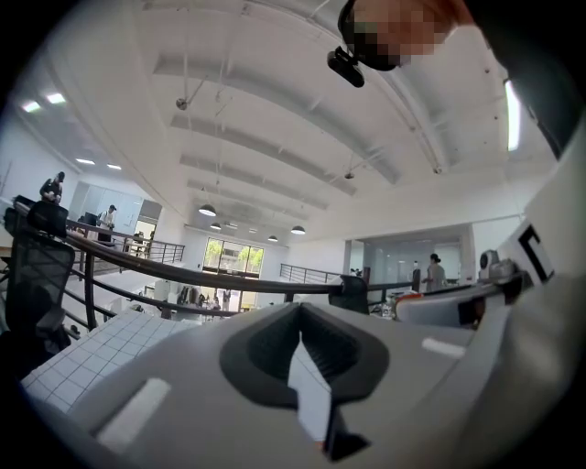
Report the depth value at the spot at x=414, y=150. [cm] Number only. 211.5
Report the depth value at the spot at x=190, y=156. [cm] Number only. 320.6
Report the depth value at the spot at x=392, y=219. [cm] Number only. 341.3
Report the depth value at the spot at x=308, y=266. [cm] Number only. 553.4
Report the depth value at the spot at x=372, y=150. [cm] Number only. 249.2
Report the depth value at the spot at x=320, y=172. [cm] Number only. 364.6
